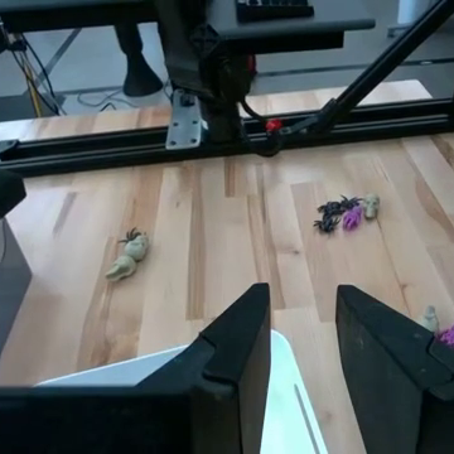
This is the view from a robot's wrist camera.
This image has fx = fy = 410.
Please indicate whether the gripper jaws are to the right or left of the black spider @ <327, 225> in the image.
Left
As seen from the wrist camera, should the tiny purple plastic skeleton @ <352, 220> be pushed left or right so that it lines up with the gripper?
Left
